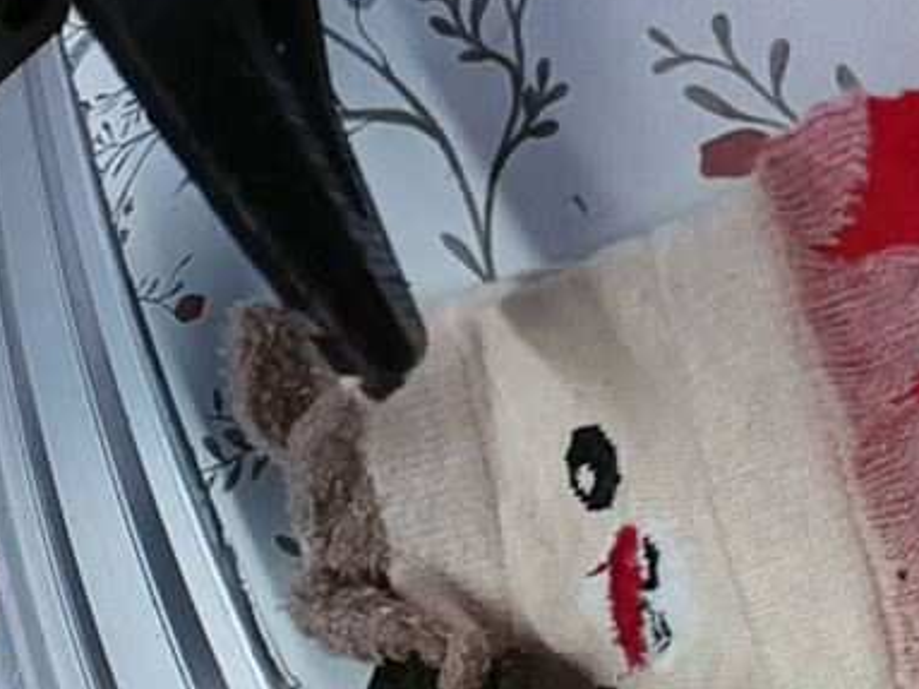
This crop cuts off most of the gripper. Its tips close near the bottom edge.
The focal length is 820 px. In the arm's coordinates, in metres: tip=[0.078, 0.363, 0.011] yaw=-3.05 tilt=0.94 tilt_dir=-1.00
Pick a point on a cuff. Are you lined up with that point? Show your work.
Cuff: pixel (682, 507)
Going straight down, the gripper lands at: (488, 674)
Gap right in the picture ≈ 0.032 m
Gap up in the picture ≈ 0.020 m
Picture right, in the arm's axes = (cos(yaw), sin(yaw)) = (cos(-3.05), sin(-3.05)) = (-0.996, -0.091)
Picture up, in the arm's axes = (-sin(yaw), cos(yaw)) = (0.091, -0.996)
Move = gap right × picture right + gap up × picture up = 0.032 × (-0.996, -0.091) + 0.020 × (0.091, -0.996) = (-0.030, -0.023) m
Target = tip + move = (0.078, 0.363) + (-0.030, -0.023) = (0.048, 0.340) m
Distance to move = √((-0.030)² + (-0.023)²) = 0.038 m
Lined up (within 0.02 m)? 0.038 ≥ 0.02, so no
